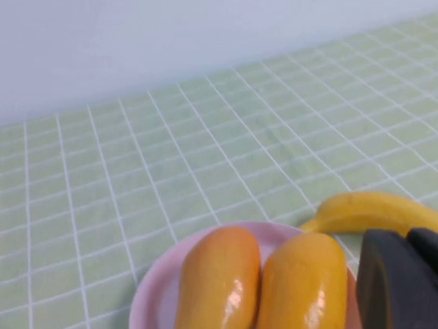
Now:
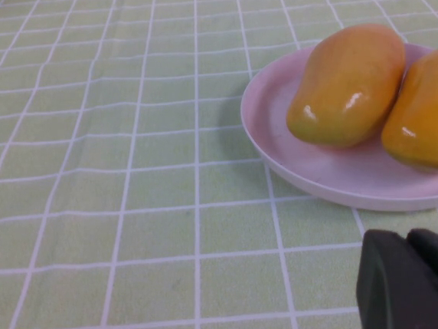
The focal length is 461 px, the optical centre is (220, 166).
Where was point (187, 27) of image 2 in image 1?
[66, 226]
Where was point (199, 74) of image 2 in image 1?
[86, 286]
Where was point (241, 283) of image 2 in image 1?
out of view
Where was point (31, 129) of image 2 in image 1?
out of view
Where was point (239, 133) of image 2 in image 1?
out of view
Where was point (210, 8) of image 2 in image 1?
[85, 196]
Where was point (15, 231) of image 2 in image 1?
out of view
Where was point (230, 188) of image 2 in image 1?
out of view
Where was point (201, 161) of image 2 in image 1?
out of view
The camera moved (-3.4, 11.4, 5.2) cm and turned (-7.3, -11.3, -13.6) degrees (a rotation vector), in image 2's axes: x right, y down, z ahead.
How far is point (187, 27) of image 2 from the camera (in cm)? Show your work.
In image 1: (66, 226)
Lens distortion: small
Without the rotation = (66, 226) rotated by (7.3, 11.3, 13.6) degrees = (159, 140)
Shift in y = 140 - 27 = 113 px
Pixels from centre = 140 - 166 = -26 px
Depth = (focal length · move down - pixels from centre · move ahead) / shift = (461 · 11.4 - (-26) · 5.2) / 113 = (5255.4 - (-135.2)) / 113 = 5390.6 / 113 = 47.7 cm
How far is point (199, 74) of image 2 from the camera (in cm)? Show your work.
In image 1: (86, 286)
Lens distortion: small
Without the rotation = (86, 286) rotated by (7.3, 11.3, 13.6) degrees = (165, 200)
Shift in y = 200 - 74 = 126 px
Pixels from centre = 200 - 166 = 34 px
Depth = (focal length · move down - pixels from centre · move ahead) / shift = (461 · 11.4 - 34 · 5.2) / 126 = (5255.4 - 176.8) / 126 = 5078.6 / 126 = 40.3 cm
